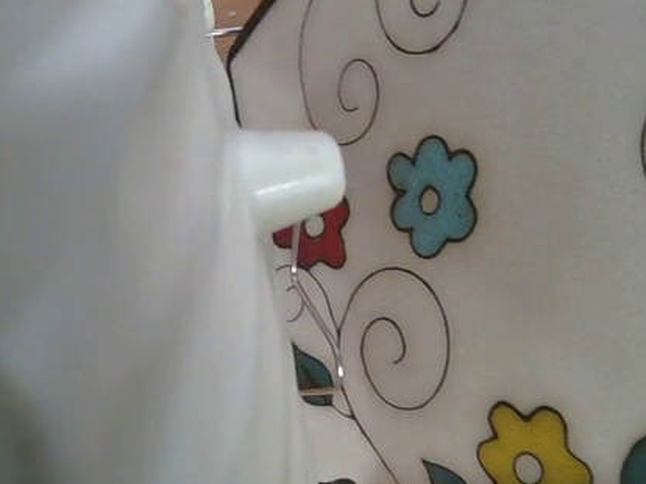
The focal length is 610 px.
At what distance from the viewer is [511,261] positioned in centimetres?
16.6

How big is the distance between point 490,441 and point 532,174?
2.89 inches

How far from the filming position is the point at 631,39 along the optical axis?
5.55 inches

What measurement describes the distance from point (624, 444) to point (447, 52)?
0.116 metres

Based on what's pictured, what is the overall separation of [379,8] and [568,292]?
107 millimetres

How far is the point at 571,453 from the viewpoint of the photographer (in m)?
0.148

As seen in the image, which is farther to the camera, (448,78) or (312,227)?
(312,227)

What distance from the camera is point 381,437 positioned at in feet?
0.676

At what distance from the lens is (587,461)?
0.145 m

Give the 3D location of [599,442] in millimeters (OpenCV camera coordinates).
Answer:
(65, 47, 143)

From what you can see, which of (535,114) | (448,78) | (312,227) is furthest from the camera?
(312,227)

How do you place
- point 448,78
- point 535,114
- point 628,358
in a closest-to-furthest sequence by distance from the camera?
point 628,358
point 535,114
point 448,78

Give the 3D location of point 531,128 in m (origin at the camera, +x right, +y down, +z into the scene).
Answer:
(0.054, -0.029, 0.163)

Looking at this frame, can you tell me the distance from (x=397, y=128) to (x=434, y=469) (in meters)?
0.108

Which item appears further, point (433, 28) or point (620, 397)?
point (433, 28)

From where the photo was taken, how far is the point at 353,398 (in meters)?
0.216

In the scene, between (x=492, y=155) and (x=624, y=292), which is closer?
(x=624, y=292)

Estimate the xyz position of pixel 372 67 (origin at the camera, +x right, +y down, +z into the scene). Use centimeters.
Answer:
(1.6, -5.7, 20.9)

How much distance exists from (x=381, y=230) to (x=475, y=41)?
0.063m

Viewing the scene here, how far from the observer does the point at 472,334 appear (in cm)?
17.5

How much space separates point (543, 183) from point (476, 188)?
20mm

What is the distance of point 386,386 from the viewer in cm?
20.4

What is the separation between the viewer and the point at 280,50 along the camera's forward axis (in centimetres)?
24.6
